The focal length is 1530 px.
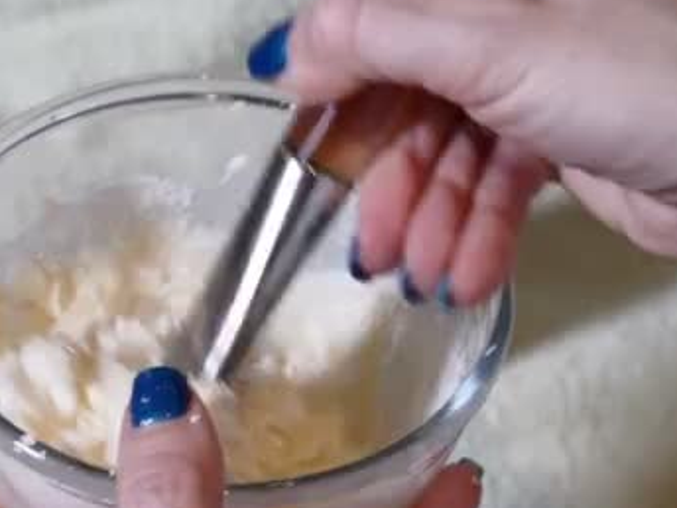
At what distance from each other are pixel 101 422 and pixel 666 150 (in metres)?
0.19

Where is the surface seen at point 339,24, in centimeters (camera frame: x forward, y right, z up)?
(40, 0, 6)

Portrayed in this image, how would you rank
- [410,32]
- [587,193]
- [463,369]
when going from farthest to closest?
1. [587,193]
2. [463,369]
3. [410,32]

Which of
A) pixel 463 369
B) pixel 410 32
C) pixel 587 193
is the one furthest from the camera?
pixel 587 193

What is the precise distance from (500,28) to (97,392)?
179 mm

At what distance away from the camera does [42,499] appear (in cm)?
44

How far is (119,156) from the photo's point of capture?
0.55m

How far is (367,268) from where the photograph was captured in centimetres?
49

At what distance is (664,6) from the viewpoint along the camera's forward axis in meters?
0.42

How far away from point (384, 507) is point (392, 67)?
0.43 ft

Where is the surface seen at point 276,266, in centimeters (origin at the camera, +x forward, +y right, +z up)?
(49, -2, 0)

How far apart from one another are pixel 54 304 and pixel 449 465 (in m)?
0.15

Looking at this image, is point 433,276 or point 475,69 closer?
point 475,69

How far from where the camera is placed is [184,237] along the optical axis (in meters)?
0.56

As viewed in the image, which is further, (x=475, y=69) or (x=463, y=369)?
(x=463, y=369)

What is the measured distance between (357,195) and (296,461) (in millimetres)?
87

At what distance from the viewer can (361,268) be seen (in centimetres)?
50

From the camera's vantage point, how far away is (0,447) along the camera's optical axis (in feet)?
1.40

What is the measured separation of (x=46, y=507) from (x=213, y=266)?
0.11m

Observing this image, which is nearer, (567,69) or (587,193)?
(567,69)

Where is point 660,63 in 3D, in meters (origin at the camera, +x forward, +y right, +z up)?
(0.41, 0.09, 0.05)

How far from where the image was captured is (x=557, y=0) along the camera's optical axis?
1.42 ft

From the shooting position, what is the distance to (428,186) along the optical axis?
0.49 meters
